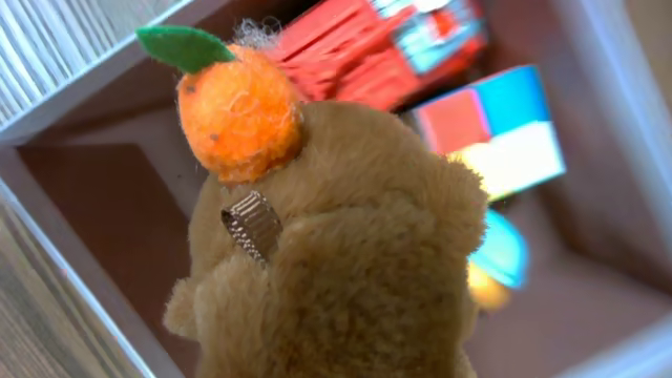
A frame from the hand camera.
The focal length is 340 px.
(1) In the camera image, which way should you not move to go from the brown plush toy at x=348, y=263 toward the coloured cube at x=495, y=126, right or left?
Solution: left
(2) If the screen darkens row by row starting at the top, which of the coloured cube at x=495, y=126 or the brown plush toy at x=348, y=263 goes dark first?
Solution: the coloured cube
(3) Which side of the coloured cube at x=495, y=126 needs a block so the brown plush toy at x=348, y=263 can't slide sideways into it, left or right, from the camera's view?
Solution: left
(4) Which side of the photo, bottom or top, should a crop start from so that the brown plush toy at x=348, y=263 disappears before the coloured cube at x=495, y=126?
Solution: bottom
